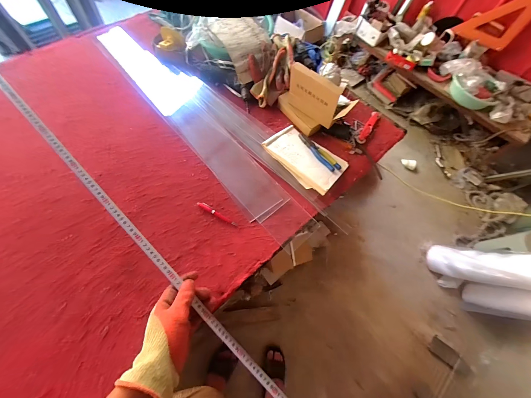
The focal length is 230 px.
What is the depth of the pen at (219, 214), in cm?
69.7
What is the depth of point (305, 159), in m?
0.780
